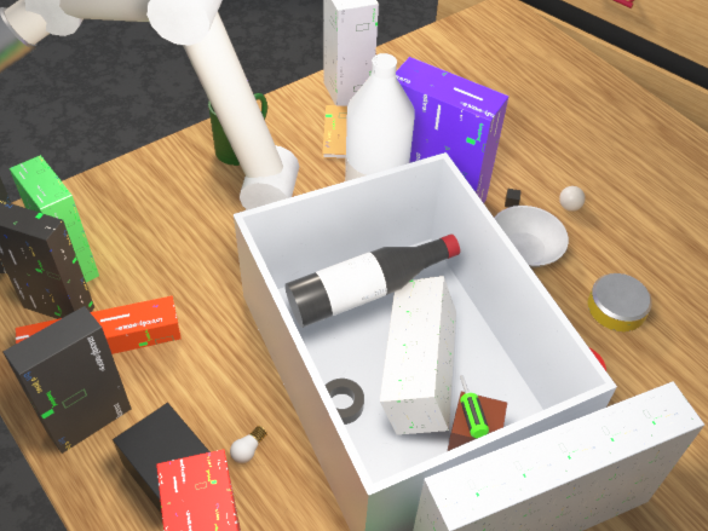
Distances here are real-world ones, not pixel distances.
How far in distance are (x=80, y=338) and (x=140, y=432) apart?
0.444 feet

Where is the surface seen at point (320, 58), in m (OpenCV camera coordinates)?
(-0.107, -0.657, 2.623)

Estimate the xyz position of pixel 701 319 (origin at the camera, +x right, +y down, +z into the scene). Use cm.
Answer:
(50.1, 7.9, 115.8)

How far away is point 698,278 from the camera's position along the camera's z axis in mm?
1206

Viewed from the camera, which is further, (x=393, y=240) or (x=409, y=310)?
(x=393, y=240)

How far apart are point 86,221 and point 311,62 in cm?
150.8

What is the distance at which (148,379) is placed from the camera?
1.077 meters

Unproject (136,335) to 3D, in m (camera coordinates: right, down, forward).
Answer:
(-0.279, 0.090, 1.082)

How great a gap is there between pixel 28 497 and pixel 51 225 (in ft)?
2.996

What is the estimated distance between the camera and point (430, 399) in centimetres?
95.1

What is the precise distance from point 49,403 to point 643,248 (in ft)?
2.810

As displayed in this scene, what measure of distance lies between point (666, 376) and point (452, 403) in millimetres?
301

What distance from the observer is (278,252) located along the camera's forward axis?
1109 millimetres

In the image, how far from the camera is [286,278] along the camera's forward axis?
1159 millimetres

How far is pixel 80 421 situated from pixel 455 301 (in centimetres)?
51.2

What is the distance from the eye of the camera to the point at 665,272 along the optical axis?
121.1cm

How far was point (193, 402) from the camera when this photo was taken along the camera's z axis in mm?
1057

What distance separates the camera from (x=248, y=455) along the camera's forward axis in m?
0.989

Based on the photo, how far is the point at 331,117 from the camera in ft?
4.562
